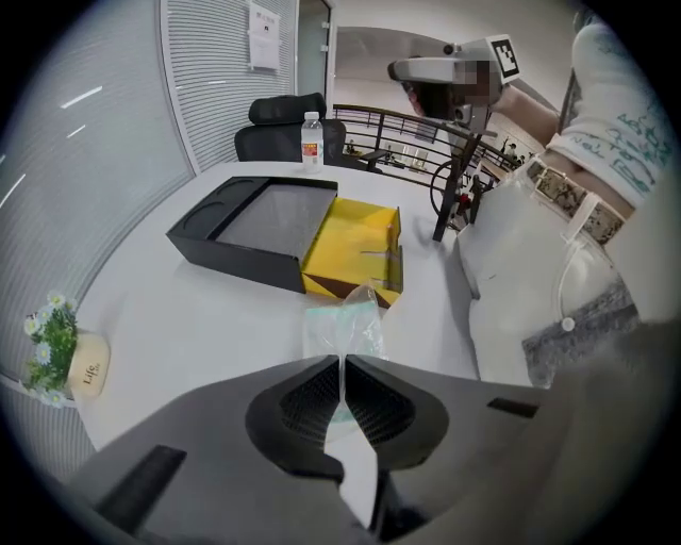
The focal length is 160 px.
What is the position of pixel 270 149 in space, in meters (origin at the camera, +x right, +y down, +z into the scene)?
(-0.345, -0.588, 0.611)

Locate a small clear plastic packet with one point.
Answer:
(343, 323)

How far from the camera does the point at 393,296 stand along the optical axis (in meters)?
0.20

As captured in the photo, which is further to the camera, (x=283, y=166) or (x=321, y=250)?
(x=283, y=166)

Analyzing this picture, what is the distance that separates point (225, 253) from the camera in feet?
0.62

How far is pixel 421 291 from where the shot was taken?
251mm

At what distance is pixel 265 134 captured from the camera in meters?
0.57

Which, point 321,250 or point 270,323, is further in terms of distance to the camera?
point 321,250

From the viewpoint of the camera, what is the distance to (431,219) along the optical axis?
0.38 meters

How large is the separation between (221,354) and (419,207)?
530 millimetres

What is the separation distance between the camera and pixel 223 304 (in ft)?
0.69

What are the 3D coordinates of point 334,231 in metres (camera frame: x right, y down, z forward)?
(-0.018, -0.082, 0.307)

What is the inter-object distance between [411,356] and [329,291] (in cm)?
14.2

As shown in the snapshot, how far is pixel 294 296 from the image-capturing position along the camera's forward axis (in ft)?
0.75

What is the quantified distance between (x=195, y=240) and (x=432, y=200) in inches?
18.70

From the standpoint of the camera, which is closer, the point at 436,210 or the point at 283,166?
the point at 436,210

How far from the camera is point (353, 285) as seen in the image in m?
0.19

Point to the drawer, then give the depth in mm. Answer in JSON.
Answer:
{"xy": [356, 248], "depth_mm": 288}

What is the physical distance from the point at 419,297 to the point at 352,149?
9.964 feet
